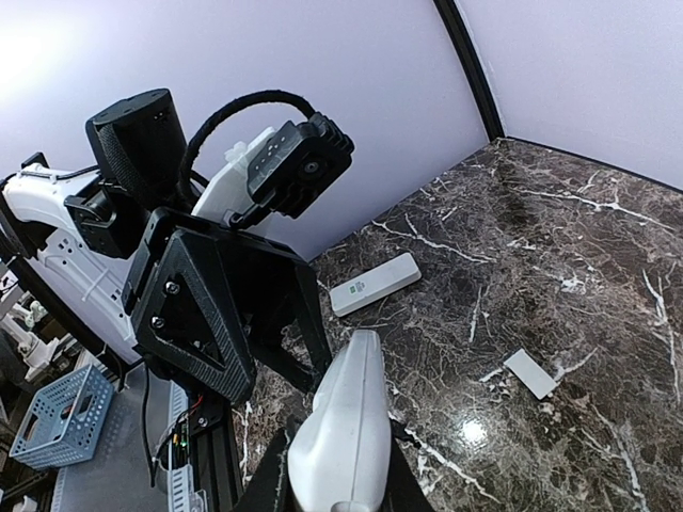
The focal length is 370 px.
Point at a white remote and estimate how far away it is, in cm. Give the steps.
Location: (395, 274)
Edges: (332, 305), (415, 264)
Apparent size = √((415 - 332)² + (305 - 264)²) = 93 px
Real size ≈ 13.5 cm
Depth = focal length × real size / apparent size = 370 × 13.5 / 93 = 53.7 cm
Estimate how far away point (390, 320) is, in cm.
47.9
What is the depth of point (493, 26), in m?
0.551
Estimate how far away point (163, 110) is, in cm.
20.3
